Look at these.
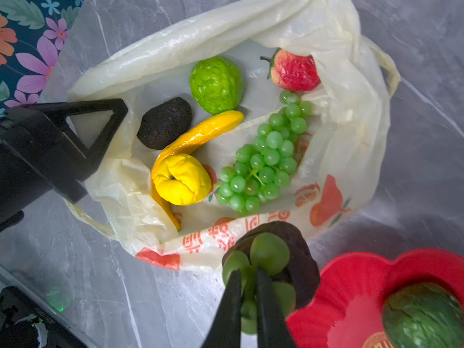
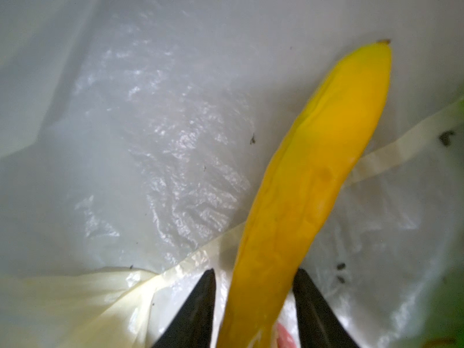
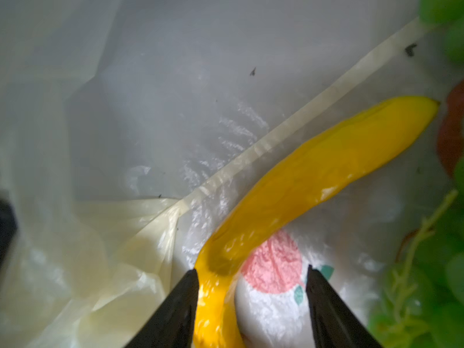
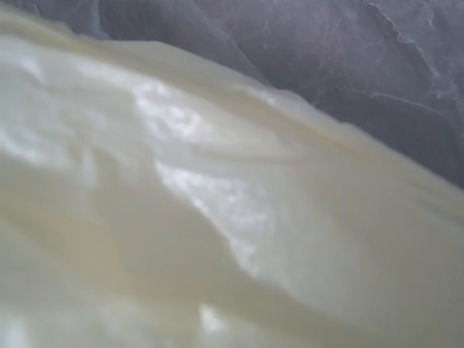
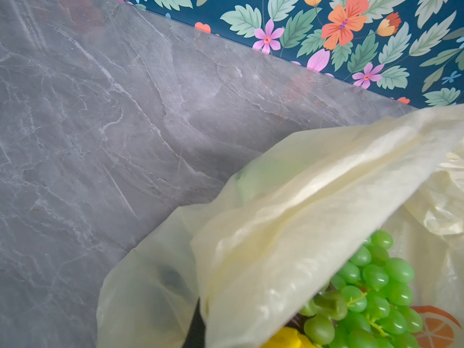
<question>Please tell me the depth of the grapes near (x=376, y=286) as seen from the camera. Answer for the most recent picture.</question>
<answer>178 mm</answer>
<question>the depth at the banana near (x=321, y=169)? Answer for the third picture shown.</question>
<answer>87 mm</answer>
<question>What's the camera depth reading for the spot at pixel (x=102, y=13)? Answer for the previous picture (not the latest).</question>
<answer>171 mm</answer>
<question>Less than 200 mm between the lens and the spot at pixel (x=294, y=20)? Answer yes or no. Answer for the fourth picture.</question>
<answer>Yes</answer>
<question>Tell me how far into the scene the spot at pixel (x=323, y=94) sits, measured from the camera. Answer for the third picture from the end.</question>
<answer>104 mm</answer>
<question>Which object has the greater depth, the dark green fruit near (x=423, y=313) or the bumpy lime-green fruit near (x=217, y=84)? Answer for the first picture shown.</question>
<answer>The bumpy lime-green fruit</answer>
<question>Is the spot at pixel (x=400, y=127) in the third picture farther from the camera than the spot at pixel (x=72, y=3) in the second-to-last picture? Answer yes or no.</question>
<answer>No</answer>
